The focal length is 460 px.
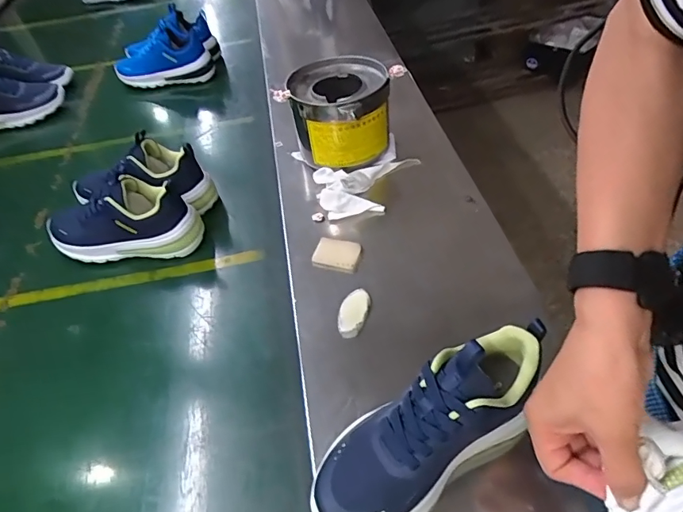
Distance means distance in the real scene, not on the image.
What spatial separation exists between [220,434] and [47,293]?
12.95 inches

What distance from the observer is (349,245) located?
563 millimetres

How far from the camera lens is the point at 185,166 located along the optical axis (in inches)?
24.81

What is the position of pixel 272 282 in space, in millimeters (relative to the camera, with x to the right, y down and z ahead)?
(-86, 33, 575)

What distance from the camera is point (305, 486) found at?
1.363ft

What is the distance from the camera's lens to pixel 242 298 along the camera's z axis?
1.849 feet

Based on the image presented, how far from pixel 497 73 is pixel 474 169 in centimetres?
52.8

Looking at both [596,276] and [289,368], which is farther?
[289,368]

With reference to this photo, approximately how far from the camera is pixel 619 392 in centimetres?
26.3

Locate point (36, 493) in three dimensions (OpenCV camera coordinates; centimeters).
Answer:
(-29.1, 22.7, 44.1)

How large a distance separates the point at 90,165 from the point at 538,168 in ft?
4.542

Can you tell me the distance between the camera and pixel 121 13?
120.3 cm

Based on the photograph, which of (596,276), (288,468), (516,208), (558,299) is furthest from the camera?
(516,208)

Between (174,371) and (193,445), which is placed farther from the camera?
(174,371)

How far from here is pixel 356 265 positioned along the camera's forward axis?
54.6 cm

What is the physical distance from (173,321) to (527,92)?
1803mm

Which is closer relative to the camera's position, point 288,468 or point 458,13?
point 288,468

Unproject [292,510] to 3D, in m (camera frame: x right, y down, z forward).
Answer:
(-0.043, 0.222, 0.403)

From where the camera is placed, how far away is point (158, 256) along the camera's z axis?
0.618 m

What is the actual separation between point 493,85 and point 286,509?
74.71 inches

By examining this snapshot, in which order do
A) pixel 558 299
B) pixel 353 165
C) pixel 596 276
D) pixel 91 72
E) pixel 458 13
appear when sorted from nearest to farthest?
1. pixel 596 276
2. pixel 353 165
3. pixel 91 72
4. pixel 558 299
5. pixel 458 13

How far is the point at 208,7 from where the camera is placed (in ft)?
4.283

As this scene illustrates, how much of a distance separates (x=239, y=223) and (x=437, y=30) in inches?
56.19
